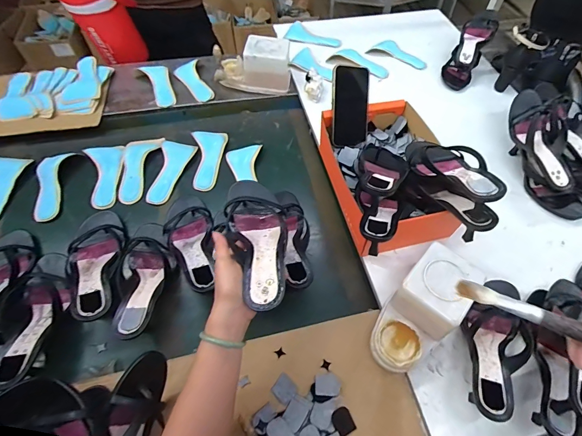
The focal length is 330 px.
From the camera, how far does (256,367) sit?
52.8 centimetres

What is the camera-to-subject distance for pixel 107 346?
1.926 ft

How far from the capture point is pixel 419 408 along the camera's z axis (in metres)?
0.490

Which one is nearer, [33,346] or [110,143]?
[33,346]

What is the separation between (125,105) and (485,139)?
36.01 inches

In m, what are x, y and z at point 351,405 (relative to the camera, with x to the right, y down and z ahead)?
(0.091, 0.280, 0.491)

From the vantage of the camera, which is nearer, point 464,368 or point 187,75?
point 464,368

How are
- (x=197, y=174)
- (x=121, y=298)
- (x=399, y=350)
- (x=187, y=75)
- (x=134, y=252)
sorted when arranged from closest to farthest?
(x=399, y=350) → (x=121, y=298) → (x=134, y=252) → (x=197, y=174) → (x=187, y=75)

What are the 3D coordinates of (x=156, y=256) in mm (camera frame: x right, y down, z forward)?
(-252, 73, 656)

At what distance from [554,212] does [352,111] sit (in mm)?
480

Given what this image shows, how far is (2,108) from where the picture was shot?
0.895 metres

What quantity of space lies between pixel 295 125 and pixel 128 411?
68.6 centimetres

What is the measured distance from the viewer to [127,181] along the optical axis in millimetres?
780

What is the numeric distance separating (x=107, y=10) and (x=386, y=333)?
3.491ft

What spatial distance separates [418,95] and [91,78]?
34.78 inches

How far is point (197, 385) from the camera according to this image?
428 mm

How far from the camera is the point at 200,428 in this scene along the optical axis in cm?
42.4

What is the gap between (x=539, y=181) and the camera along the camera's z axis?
0.688 meters

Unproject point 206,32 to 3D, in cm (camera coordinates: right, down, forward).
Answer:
(-29.7, -66.1, 121.8)

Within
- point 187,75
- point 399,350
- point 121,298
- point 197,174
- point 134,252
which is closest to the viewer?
point 399,350

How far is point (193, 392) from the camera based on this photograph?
42.5cm

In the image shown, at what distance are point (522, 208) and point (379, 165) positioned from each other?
0.342 m

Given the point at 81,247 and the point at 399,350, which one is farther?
the point at 81,247
